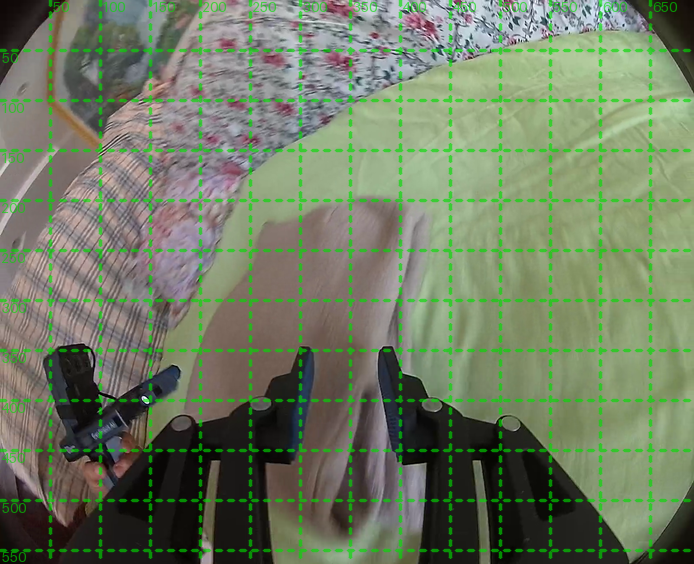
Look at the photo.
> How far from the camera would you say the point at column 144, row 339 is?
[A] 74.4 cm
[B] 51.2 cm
B
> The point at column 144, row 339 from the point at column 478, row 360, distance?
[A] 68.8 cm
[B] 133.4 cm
A
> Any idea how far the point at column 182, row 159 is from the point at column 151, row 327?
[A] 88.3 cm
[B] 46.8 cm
B
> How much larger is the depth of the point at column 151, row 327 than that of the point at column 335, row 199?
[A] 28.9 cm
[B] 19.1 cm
B
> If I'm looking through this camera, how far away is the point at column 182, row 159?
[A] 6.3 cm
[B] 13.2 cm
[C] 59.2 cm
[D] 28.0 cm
C
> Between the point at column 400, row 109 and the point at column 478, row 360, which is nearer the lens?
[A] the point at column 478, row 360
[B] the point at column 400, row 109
A
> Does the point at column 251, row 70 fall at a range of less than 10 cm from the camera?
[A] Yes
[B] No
B
